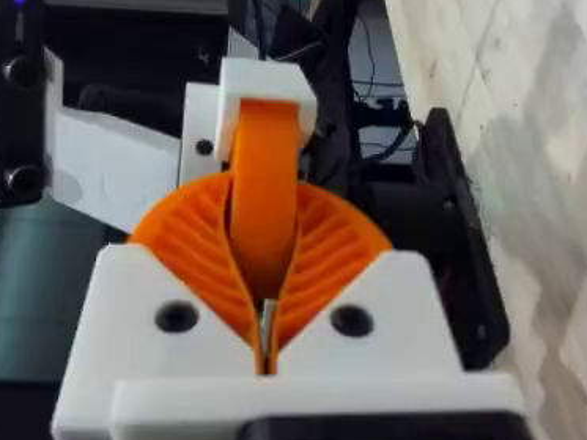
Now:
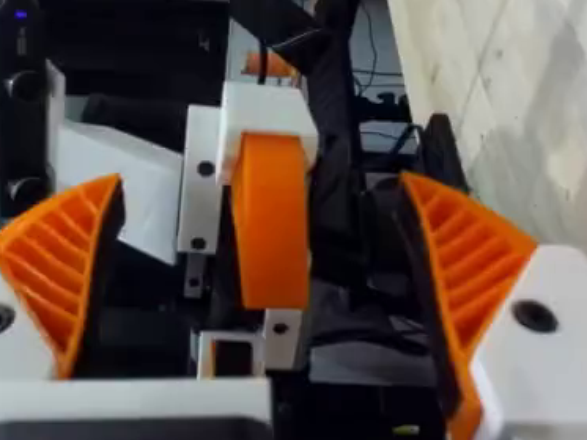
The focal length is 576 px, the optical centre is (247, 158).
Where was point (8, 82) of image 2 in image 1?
[6, 68]
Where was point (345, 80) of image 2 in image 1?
[344, 85]
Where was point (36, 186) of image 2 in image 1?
[34, 174]
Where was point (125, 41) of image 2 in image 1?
[124, 54]
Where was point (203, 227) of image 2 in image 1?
hidden
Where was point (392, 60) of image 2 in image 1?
[391, 69]
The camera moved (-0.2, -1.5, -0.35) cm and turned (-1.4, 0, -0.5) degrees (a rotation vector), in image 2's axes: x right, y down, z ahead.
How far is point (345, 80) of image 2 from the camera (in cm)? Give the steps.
Same point in image 1: (344, 85)
Lens distortion: small
With the camera's turn undone = (344, 85) rotated by (1.4, 0, 0.5) degrees = (345, 72)
Disparity in y = 72 - 80 = -8 px, too small to triangulate
Depth ~ 103.4 cm
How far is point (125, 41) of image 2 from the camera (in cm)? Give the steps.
Same point in image 1: (124, 54)
Lens distortion: small
With the camera's turn undone = (124, 54) rotated by (1.4, 0, 0.5) degrees = (124, 38)
Disparity in y = 38 - 41 = -3 px, too small to triangulate
Depth ~ 355.9 cm
